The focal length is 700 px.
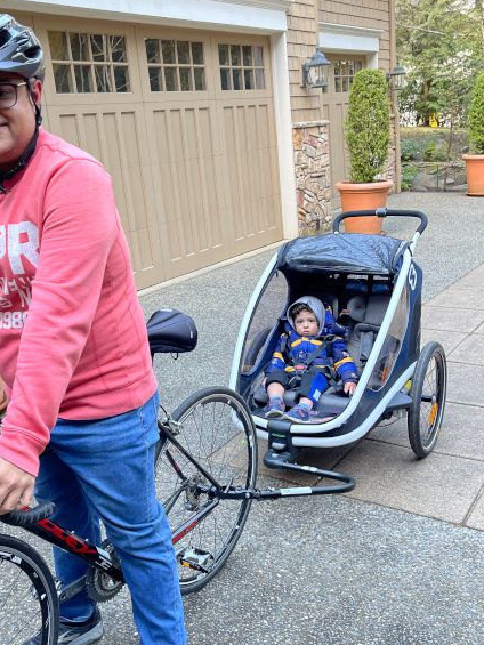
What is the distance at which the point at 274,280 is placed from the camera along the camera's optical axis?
3.89 metres

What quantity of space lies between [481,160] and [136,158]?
7721 millimetres

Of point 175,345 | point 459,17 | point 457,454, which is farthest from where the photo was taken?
point 459,17

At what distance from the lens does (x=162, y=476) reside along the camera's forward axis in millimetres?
2782

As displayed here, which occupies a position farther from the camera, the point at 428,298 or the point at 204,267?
the point at 204,267

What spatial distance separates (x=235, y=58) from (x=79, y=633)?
7.62 m

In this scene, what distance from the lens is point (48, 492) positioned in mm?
2143

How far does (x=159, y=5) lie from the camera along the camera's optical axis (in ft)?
23.1

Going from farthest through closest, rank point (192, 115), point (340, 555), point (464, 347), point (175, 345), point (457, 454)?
point (192, 115) > point (464, 347) > point (457, 454) > point (340, 555) > point (175, 345)

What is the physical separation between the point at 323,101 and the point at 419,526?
9.46 m

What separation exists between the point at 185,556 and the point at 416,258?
6.23 meters

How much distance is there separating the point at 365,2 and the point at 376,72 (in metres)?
3.22

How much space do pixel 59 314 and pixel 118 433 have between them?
1.43 feet

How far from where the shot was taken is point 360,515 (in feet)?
10.5

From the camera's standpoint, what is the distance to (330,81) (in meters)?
11.6

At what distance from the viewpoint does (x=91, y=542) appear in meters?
2.19

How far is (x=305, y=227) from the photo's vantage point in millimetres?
10012

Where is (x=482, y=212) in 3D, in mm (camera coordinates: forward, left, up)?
(11190, -3745, 1709)

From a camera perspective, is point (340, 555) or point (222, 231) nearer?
point (340, 555)

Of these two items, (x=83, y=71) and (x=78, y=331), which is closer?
(x=78, y=331)

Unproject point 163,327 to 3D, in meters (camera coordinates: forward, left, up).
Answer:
(2.33, 0.26, -0.02)

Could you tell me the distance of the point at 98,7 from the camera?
6.32 meters

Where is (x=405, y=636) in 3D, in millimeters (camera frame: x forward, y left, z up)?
(2434, -562, -1080)
